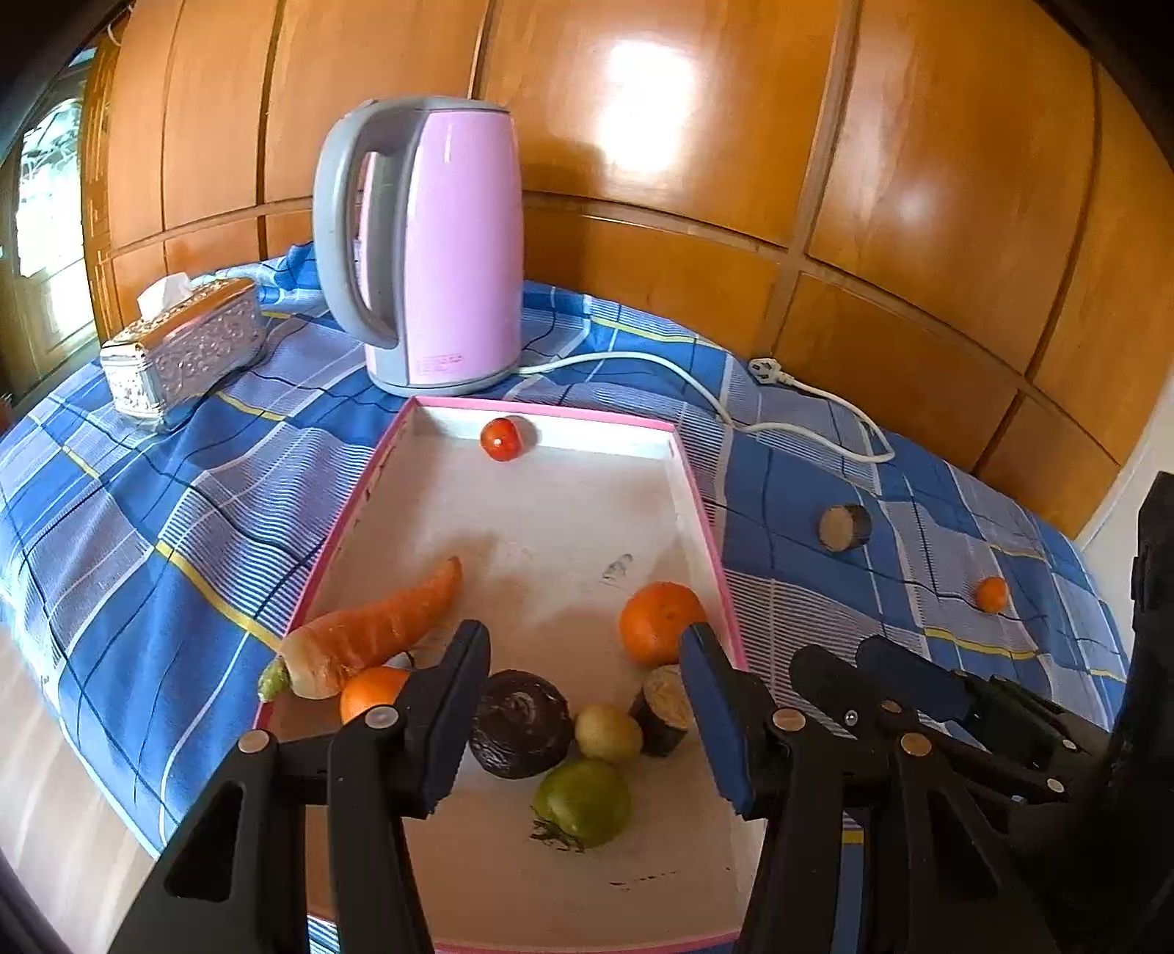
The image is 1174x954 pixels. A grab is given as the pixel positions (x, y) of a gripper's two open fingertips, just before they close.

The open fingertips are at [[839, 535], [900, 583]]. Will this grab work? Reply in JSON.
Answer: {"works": false, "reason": "finger_hits_object"}

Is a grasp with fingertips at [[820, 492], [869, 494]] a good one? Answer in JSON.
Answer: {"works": false, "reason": "misses"}

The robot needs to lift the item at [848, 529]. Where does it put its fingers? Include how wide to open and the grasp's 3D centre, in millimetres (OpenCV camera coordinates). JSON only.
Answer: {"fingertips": [[816, 505], [876, 551]], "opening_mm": 59, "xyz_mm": [196, 13, 293]}

